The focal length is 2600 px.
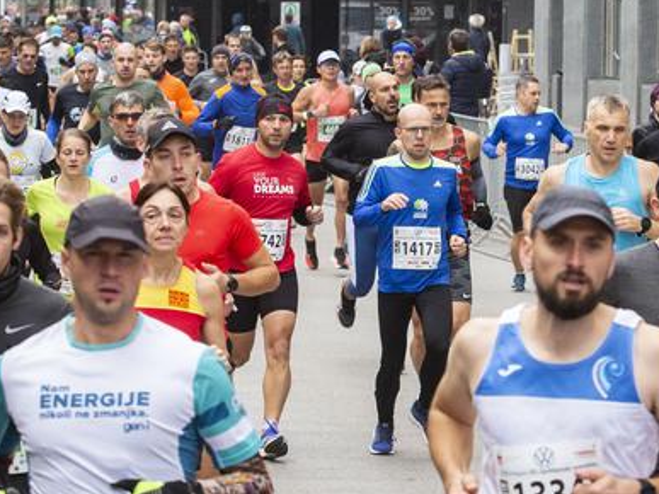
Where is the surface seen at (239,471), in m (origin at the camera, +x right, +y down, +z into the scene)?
(-0.22, 0.54, 6.32)

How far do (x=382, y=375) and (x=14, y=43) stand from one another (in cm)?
1725

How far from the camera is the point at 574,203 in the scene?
6.13 metres

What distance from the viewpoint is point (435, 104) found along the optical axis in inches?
677

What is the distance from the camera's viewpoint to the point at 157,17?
63661 millimetres

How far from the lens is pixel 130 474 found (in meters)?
6.30

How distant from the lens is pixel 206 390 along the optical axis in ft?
20.9

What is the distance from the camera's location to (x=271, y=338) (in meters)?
13.5

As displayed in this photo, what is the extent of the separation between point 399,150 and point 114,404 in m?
8.26

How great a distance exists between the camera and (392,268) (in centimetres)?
1388

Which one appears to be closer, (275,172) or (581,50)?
(275,172)

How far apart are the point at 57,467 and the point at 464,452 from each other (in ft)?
3.37

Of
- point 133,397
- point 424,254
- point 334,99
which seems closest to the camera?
point 133,397

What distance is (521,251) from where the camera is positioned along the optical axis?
12205 millimetres

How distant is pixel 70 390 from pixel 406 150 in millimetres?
7973

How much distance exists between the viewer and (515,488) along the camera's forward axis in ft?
20.3

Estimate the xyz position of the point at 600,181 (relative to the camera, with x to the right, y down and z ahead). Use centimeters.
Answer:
(135, -33, 1293)

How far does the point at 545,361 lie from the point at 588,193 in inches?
16.4

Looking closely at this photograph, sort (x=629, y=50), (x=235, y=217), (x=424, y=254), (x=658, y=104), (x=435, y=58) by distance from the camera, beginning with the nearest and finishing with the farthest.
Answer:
(x=235, y=217)
(x=424, y=254)
(x=658, y=104)
(x=629, y=50)
(x=435, y=58)

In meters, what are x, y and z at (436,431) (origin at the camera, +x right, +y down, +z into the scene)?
(0.27, 0.47, 6.65)

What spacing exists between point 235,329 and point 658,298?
4973 mm

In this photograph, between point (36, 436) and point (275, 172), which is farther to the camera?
point (275, 172)

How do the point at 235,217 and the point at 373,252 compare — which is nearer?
the point at 235,217
